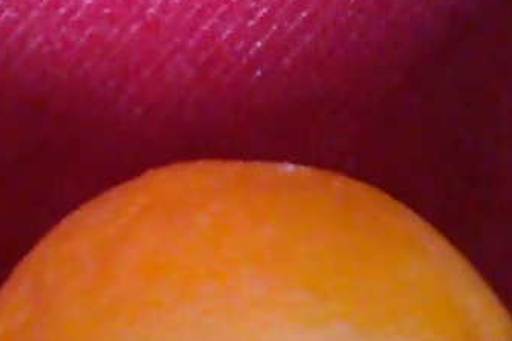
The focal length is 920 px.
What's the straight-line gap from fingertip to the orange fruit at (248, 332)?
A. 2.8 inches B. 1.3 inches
B. 1.3 inches
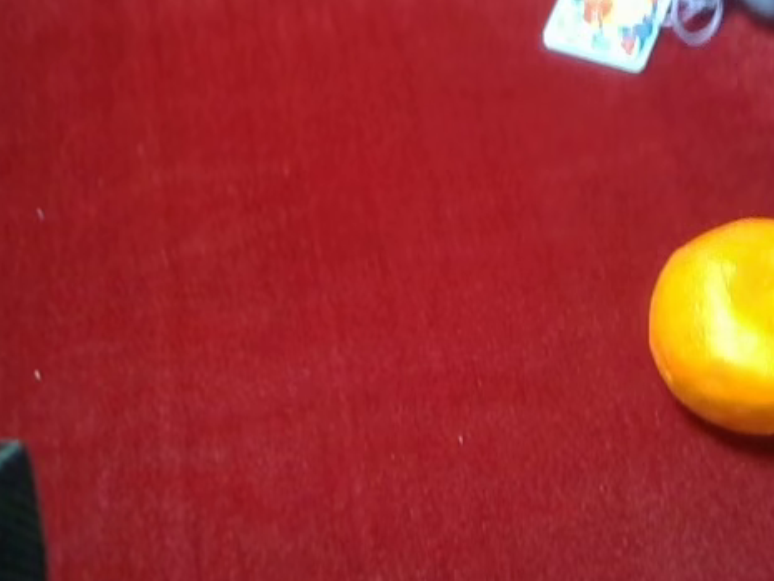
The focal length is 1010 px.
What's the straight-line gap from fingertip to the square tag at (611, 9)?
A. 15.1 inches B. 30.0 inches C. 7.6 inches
A. 15.1 inches
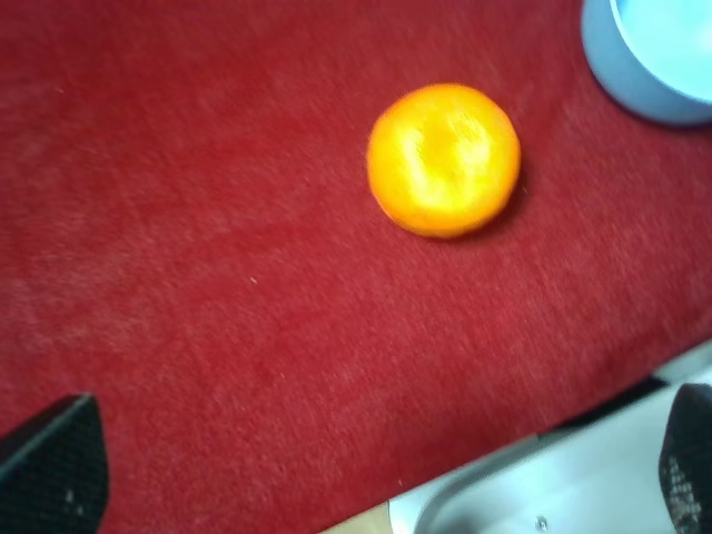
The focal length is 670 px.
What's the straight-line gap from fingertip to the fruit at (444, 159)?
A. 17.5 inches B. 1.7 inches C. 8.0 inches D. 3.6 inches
C. 8.0 inches
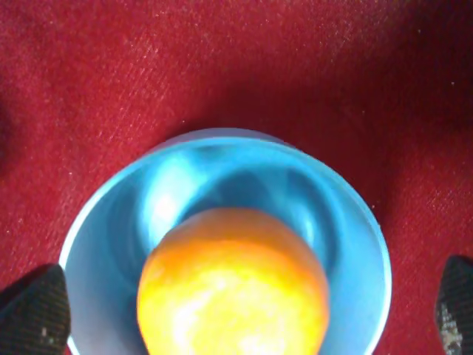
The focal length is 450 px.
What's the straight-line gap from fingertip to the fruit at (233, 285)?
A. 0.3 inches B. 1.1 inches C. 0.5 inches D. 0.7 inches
B. 1.1 inches
